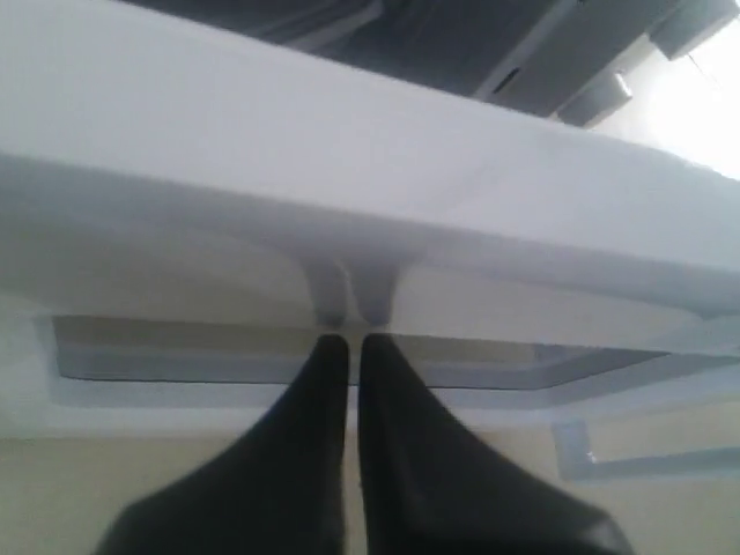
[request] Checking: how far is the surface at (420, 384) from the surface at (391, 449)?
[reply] The estimated distance from the surface at (391, 449) to the surface at (420, 384) is 1.9cm.
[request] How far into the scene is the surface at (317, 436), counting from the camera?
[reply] The surface at (317, 436) appears at a camera distance of 8.0cm.
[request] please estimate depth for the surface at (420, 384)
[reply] The surface at (420, 384) lies at roughly 9.4cm from the camera.
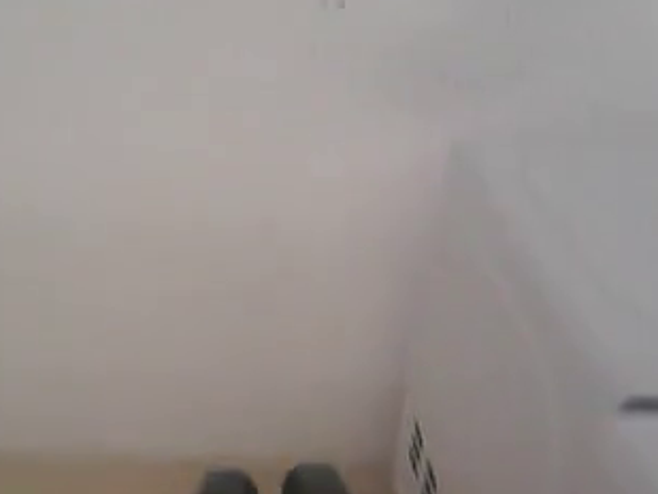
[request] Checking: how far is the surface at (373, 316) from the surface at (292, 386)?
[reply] The estimated distance from the surface at (292, 386) to the surface at (373, 316) is 7.0cm.
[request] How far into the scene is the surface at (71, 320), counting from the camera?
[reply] The surface at (71, 320) appears at a camera distance of 60.3cm.
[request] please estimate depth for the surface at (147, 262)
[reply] The surface at (147, 262) lies at roughly 58.9cm from the camera.
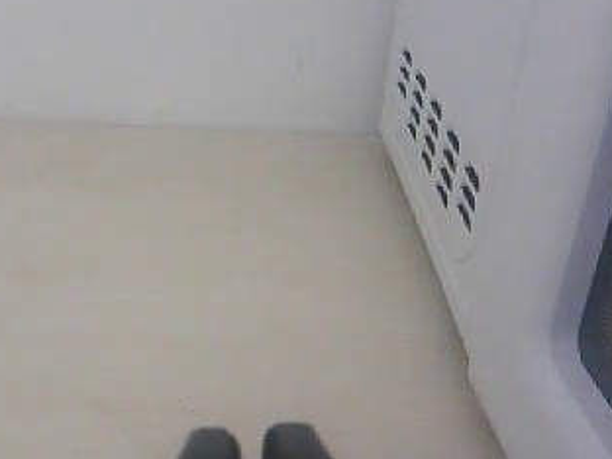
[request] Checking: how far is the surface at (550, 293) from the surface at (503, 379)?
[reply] The estimated distance from the surface at (503, 379) to the surface at (550, 293) is 4.8cm.
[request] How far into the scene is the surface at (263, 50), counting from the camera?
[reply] The surface at (263, 50) appears at a camera distance of 62.4cm.
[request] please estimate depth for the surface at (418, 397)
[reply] The surface at (418, 397) lies at roughly 43.2cm from the camera.
